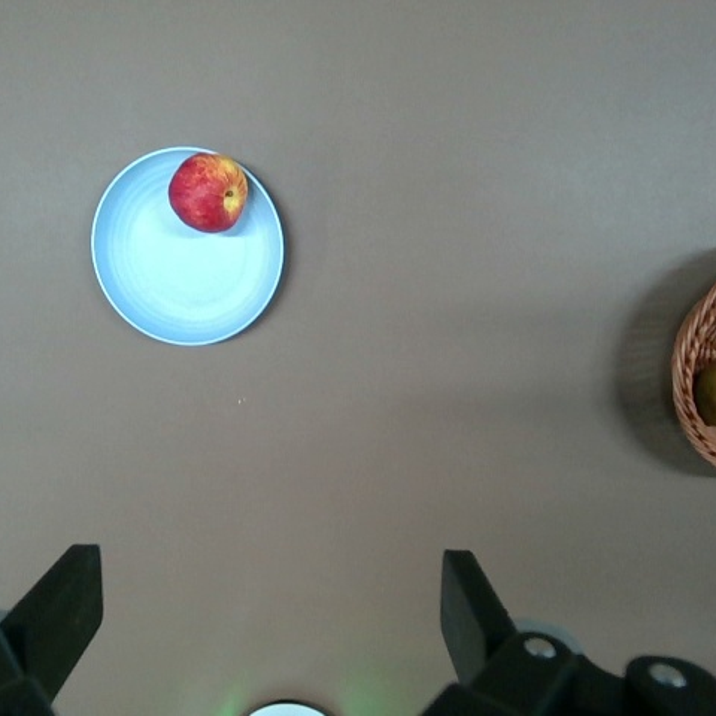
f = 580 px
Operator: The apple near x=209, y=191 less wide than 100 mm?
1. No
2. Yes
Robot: 2.
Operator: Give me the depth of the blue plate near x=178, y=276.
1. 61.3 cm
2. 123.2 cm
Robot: 1.
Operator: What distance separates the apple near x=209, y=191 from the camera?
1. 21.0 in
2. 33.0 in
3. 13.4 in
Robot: 1.
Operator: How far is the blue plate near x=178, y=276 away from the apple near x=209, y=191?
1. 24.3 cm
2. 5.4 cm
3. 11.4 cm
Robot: 3.
